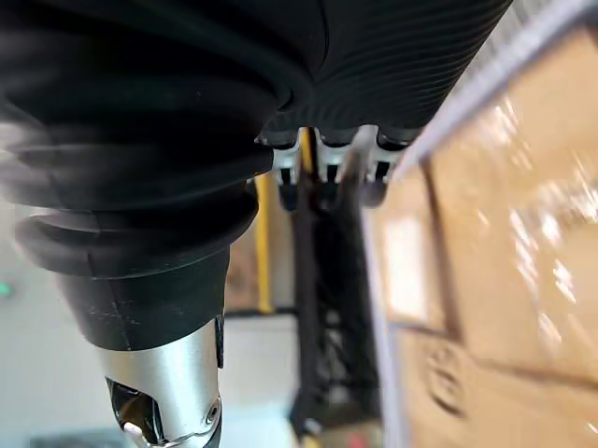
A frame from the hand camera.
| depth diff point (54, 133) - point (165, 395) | -1.5 inches |
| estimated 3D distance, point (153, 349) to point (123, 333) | 0.3 inches |
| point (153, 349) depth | 2.8 inches |
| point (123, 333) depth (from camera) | 2.6 inches |
